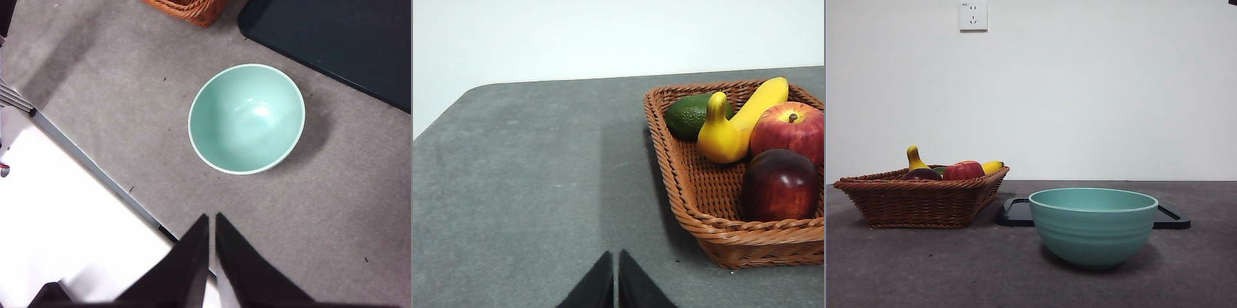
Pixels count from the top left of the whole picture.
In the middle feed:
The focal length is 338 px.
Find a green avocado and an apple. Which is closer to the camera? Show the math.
Green avocado: pixel (691, 115), depth ~ 40.0 cm
Apple: pixel (792, 130), depth ~ 30.5 cm
Compare the depths: 30.5 < 40.0
Answer: apple
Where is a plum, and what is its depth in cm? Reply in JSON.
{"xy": [781, 185], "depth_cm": 25.5}
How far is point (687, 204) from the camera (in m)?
0.23
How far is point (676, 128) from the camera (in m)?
0.41
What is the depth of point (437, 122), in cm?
54.3
